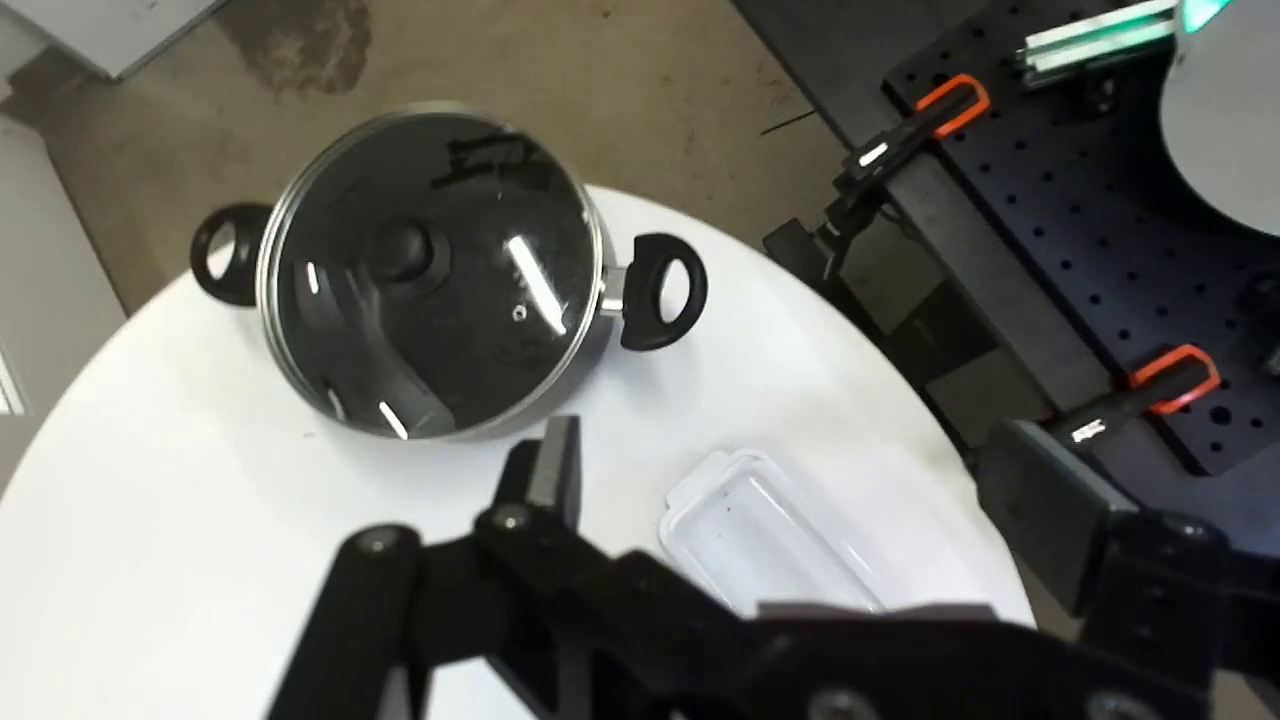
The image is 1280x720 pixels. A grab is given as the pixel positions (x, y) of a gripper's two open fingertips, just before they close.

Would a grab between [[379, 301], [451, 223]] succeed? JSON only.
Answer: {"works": true}

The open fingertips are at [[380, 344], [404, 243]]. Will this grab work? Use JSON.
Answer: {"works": false, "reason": "finger_hits_object"}

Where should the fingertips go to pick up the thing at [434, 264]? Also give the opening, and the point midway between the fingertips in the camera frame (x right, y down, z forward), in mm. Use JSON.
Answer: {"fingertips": [[405, 313], [435, 214]], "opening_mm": 74, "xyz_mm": [-156, -69, 518]}

